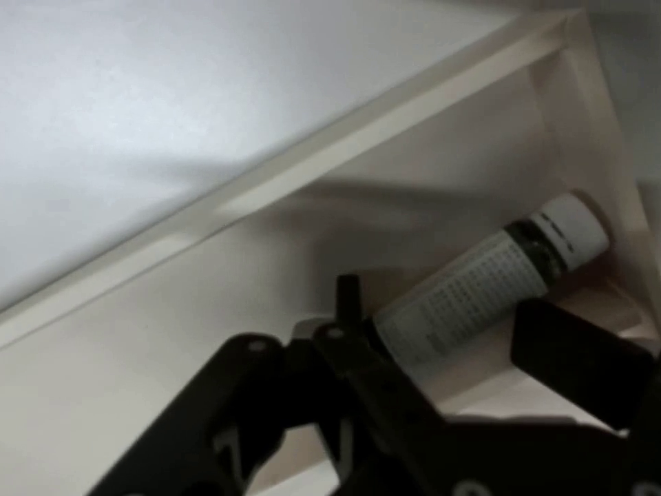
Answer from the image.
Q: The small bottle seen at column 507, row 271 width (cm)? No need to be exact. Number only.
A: 2
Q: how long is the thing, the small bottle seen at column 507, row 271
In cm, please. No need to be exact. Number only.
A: 8
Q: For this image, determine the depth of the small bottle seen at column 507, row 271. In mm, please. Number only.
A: 154
